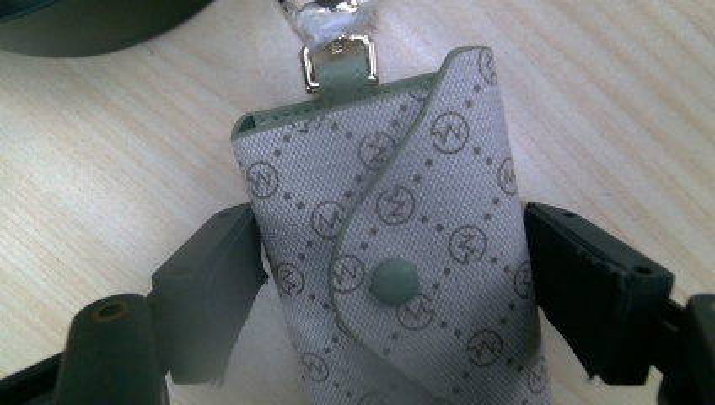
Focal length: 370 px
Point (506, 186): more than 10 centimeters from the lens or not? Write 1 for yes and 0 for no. 0
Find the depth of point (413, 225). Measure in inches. 3.1
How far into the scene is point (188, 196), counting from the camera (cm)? 10.6
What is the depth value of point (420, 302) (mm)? 80
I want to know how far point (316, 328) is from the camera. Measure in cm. 8.9
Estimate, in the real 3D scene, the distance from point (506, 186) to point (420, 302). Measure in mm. 31
